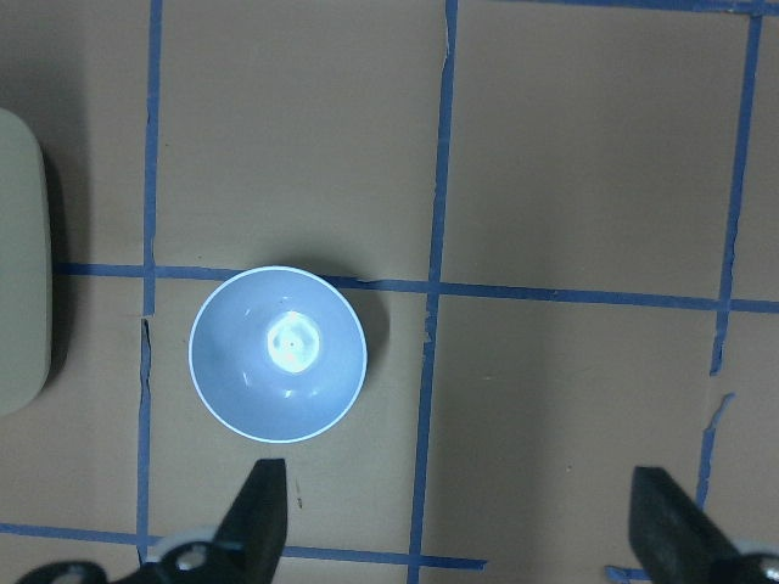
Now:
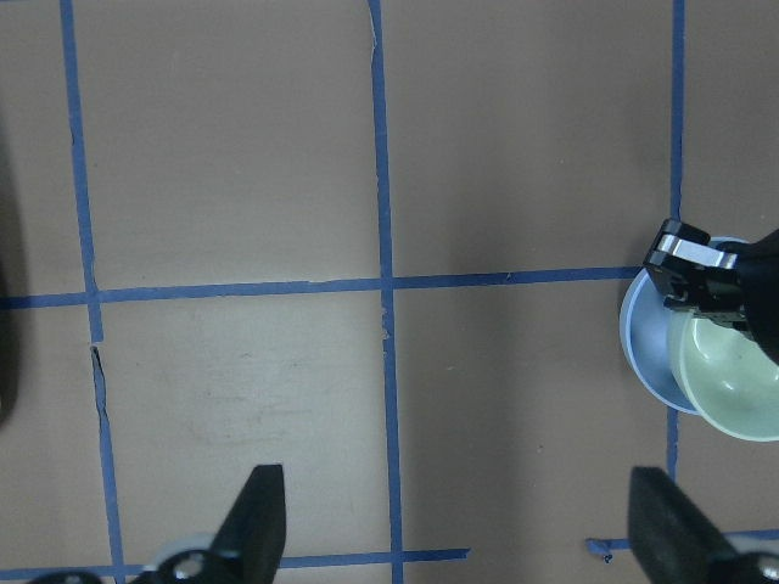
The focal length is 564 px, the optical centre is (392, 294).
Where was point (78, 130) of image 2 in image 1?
[154, 110]
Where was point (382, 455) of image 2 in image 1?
[411, 457]
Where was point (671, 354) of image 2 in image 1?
moved
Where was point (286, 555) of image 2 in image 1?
[305, 546]
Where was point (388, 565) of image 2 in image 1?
[405, 567]
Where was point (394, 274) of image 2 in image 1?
[442, 279]
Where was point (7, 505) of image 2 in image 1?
[44, 463]
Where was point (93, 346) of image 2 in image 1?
[144, 318]
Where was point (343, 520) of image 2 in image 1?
[365, 516]
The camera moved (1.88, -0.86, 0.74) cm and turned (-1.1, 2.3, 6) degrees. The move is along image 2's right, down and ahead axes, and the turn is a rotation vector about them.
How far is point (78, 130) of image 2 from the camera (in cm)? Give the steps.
In image 1: (154, 110)
Lens distortion: small
With the camera's turn undone = (154, 110) rotated by (1.1, -2.3, -6) degrees = (106, 122)
Shift in x = 106 - 78 = 28 px
Pixels from centre = 106 - 392 = -286 px
Depth = (focal length * move right - pixels from centre * move ahead) / shift = (564 * 1.88 - (-286) * 0.74) / 28 = (1060.32 - (-211.64)) / 28 = 1271.96 / 28 = 45.4 cm
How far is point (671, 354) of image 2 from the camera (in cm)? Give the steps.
In image 1: it moved, so can't triangulate
Depth by eye: about 40.6 cm
